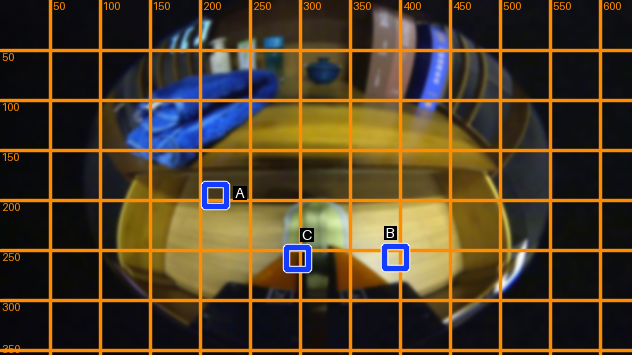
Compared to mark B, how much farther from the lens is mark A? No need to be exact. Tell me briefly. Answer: Approximately 46 millimeters.
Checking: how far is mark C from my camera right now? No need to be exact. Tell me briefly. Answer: It's roughly 108 millimeters from the lens.
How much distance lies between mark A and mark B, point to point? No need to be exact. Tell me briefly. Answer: Estimated: 281 millimeters.
